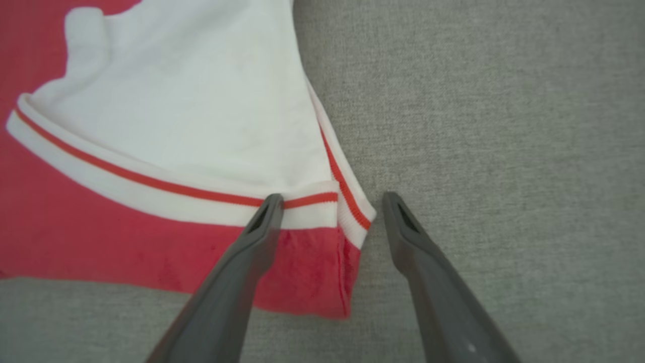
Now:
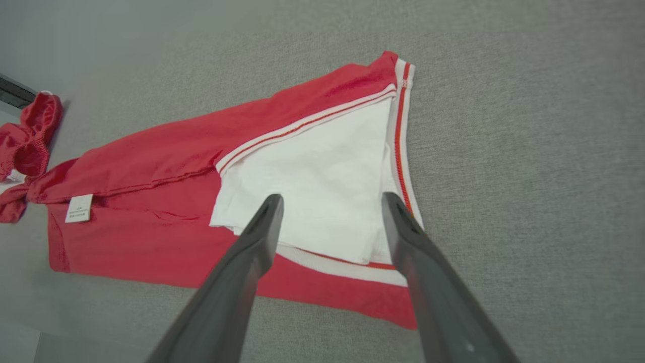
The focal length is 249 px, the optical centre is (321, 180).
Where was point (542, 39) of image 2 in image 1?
[574, 100]
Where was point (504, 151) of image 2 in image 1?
[504, 307]
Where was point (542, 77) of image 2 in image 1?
[572, 173]
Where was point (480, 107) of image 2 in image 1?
[474, 218]
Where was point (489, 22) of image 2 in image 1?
[496, 49]
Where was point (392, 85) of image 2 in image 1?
moved
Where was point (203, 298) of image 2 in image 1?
on the gripper
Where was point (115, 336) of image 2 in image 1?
out of view
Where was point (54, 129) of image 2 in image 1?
out of view
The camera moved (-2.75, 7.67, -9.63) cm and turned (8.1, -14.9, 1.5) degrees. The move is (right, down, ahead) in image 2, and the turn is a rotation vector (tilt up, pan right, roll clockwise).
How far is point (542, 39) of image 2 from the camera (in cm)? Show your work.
Same point in image 1: (574, 100)
Lens distortion: too large to triangulate
Depth ≈ 17.1 cm
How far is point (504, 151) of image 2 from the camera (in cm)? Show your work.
Same point in image 1: (504, 307)
Lens distortion: small
Without the rotation = (504, 307) rotated by (-8.1, 14.9, -1.5) degrees = (668, 397)
Disparity in y = 397 − 151 = 246 px
Pixels from centre = 397 − 180 = 217 px
Depth = (focal length × move down − pixels from centre × move ahead) ÷ disparity = (249 × 7.67 − 217 × (-9.63)) ÷ 246 = (1909.83 − (-2089.71)) ÷ 246 = 3999.54 ÷ 246 = 16.3 cm
